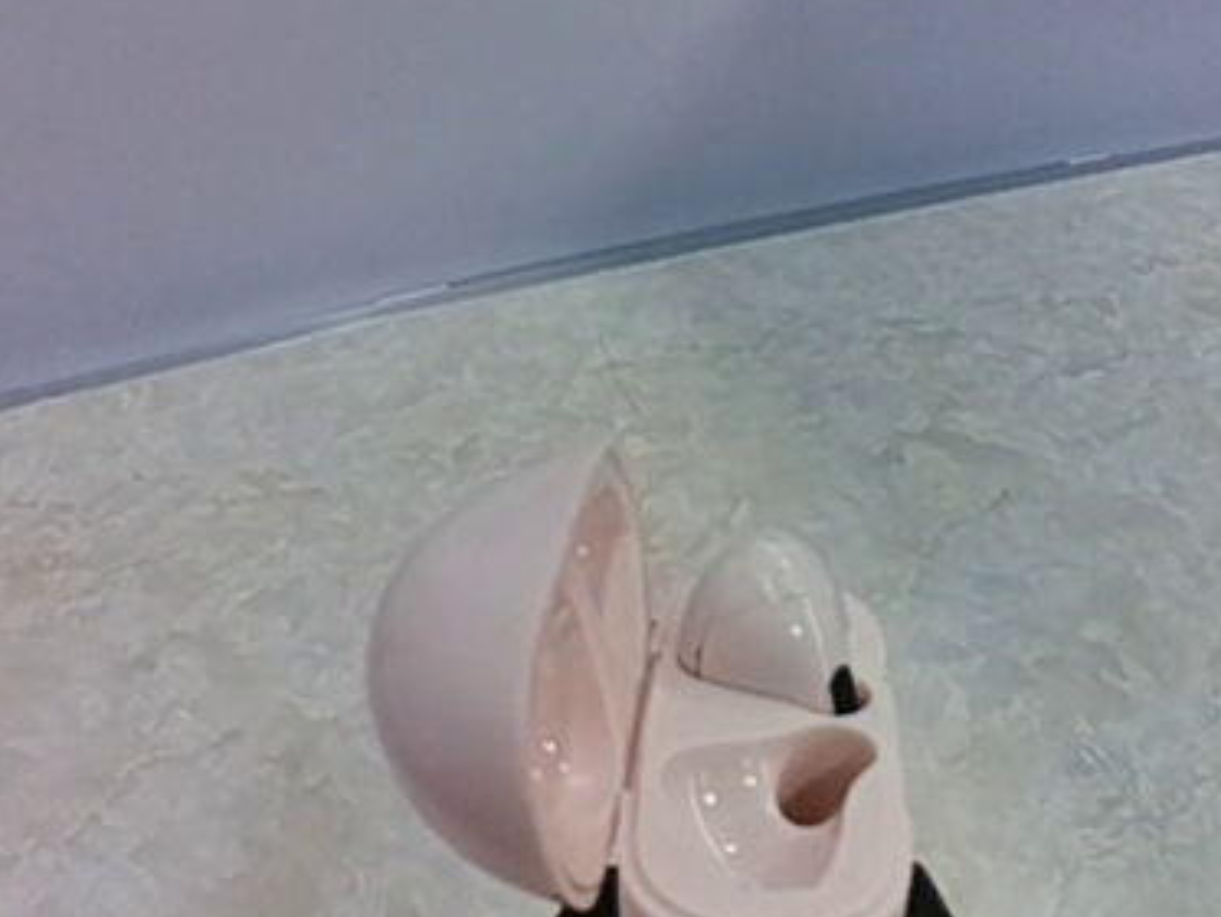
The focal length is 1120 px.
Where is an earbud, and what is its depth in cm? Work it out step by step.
Pixel: (767, 630)
Edges: (694, 593), (845, 635)
Size in the image = sqrt((845 - 694)**2 + (635 - 593)**2) = 157 px
Physical size ~ 1.3 cm
Distance = focal length * physical size / size in the image = 1120 * 1.3 / 157 = 9.3 cm
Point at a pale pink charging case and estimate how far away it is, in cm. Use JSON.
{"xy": [548, 731], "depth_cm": 6.8}
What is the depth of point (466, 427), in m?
0.526
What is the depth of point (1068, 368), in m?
0.598
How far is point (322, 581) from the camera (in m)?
0.440
